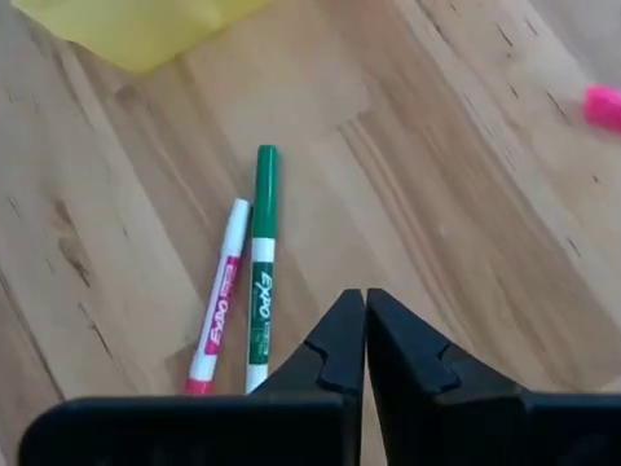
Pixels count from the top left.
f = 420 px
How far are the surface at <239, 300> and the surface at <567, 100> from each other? 0.188 metres
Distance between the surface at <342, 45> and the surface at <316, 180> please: 0.074 metres
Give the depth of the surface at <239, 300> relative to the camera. 0.211 metres
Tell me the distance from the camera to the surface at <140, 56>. 0.222 metres
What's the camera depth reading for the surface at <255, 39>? 0.229 metres
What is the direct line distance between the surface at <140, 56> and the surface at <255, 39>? 0.061 metres
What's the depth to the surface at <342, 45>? 0.221 metres
